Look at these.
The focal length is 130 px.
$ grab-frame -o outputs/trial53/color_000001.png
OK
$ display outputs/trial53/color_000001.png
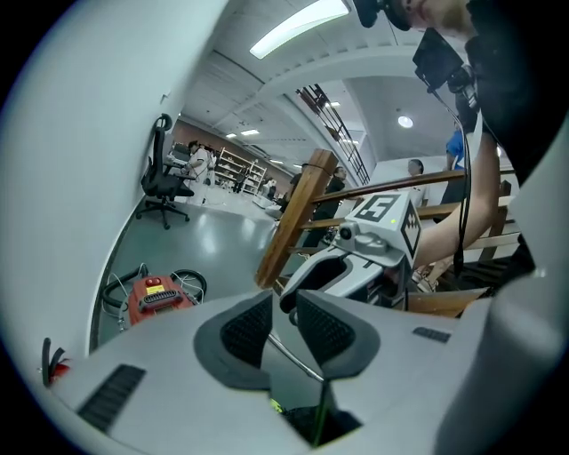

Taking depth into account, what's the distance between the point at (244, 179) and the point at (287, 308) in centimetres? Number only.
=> 587
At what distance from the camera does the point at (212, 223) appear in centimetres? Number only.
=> 194
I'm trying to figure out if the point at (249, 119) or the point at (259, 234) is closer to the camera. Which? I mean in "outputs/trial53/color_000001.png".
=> point at (259, 234)
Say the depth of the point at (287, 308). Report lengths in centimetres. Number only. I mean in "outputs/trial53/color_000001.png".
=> 13
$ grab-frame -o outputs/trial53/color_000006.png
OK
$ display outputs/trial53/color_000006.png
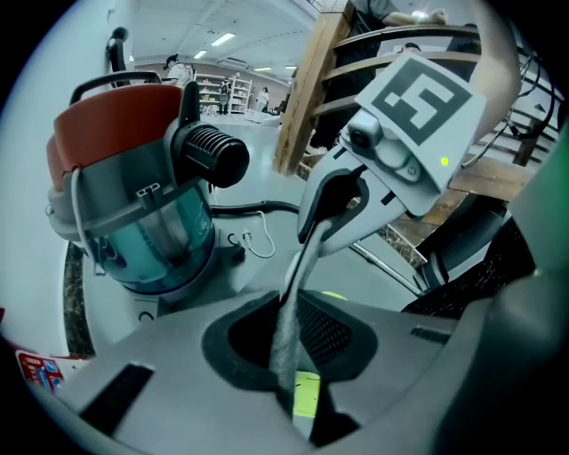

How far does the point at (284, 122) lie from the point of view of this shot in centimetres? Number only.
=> 75
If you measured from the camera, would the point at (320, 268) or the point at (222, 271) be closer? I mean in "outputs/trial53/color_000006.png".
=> point at (222, 271)
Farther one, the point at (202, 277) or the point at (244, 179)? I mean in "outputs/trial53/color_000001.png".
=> point at (244, 179)
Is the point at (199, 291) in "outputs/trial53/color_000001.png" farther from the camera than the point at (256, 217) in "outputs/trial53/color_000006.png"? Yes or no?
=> yes
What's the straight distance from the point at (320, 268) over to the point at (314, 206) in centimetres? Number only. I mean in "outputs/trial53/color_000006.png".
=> 42
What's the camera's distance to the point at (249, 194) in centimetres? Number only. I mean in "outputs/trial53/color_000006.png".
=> 70
